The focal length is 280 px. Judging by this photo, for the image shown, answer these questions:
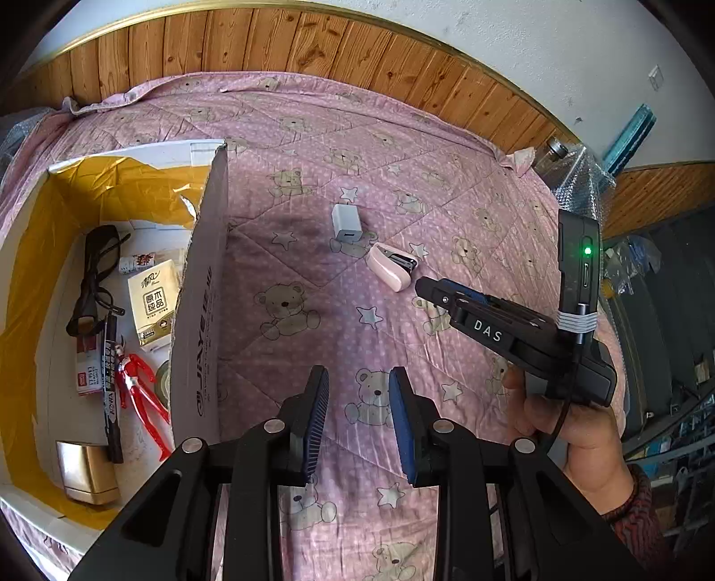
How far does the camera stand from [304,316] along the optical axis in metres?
0.270

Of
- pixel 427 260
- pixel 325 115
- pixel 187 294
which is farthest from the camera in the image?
pixel 325 115

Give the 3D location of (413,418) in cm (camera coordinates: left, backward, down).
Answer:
(-1.9, -8.5, 3.9)

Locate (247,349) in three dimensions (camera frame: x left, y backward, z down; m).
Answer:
(0.101, -0.238, 0.043)

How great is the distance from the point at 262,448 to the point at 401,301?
26.3 cm

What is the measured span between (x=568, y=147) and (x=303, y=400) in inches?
39.06

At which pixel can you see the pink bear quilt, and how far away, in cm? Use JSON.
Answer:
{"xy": [312, 277], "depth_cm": 29.2}

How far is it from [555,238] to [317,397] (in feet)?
2.345

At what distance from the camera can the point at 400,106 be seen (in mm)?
502

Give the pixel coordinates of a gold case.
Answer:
(87, 473)

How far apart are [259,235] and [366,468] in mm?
269

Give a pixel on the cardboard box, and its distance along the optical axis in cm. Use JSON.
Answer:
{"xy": [206, 286], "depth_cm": 17.3}

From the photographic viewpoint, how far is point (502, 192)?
544 millimetres

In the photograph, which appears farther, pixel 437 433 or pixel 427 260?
pixel 427 260

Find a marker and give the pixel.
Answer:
(109, 380)

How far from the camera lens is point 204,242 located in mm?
160

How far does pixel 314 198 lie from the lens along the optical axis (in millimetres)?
341

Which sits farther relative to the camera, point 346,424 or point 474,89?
point 474,89

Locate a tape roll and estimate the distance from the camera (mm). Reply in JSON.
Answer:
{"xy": [161, 380], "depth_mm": 189}

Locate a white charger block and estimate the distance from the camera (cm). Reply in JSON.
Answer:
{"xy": [346, 221], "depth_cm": 31.8}

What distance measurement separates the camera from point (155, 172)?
0.602 feet

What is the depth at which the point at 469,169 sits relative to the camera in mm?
535

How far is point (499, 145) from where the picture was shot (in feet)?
2.039
